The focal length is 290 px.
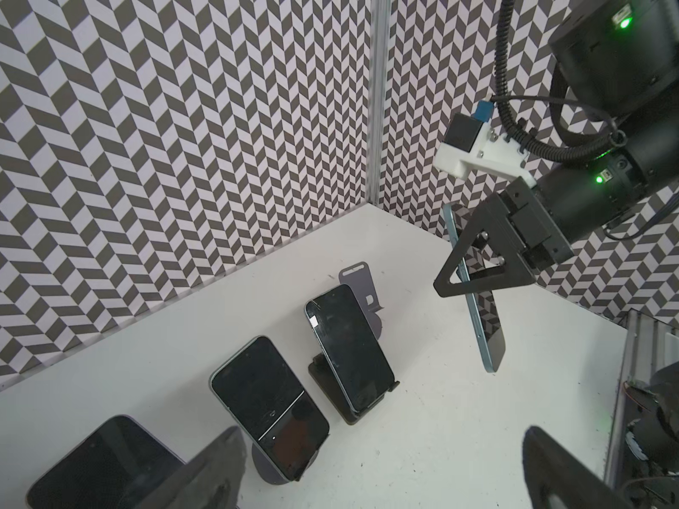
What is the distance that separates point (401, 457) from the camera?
1.149 feet

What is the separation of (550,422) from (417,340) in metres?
0.224

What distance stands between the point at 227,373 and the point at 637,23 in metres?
0.388

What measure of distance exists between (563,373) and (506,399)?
12.3 centimetres

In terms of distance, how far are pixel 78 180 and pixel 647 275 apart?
96.5 cm

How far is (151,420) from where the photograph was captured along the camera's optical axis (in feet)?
1.351

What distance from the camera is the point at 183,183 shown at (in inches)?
21.93

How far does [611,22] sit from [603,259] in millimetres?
556

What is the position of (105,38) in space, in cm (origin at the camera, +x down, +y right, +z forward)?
(-25.6, -29.4, 43.4)

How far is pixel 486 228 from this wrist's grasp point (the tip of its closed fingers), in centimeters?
16.5

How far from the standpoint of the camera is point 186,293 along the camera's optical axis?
2.051ft

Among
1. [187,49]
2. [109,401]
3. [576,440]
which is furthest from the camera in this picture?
[187,49]

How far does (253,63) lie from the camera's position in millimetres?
565

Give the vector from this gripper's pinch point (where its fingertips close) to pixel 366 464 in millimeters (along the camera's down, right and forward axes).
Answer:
(196, 24, 258)

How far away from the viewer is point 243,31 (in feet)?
1.759

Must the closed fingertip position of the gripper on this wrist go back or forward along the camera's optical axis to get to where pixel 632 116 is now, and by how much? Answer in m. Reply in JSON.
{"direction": "forward", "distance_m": 0.075}

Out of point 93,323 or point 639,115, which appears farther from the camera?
point 93,323

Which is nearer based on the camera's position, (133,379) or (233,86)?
(133,379)

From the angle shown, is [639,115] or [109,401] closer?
[639,115]

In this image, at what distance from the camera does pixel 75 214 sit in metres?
0.475

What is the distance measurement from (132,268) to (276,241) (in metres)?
0.289

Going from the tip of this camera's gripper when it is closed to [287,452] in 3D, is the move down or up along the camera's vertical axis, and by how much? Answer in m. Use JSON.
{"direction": "down", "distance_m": 0.152}

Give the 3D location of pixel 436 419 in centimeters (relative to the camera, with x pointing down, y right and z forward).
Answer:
(22.4, 14.2, 38.3)

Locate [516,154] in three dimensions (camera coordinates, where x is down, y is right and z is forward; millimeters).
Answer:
(-77, 147, 224)

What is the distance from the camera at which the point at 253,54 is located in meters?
0.559

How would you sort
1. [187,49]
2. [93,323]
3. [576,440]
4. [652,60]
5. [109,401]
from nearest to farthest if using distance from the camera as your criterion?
[652,60] < [576,440] < [109,401] < [187,49] < [93,323]

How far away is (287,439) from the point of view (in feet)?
1.041
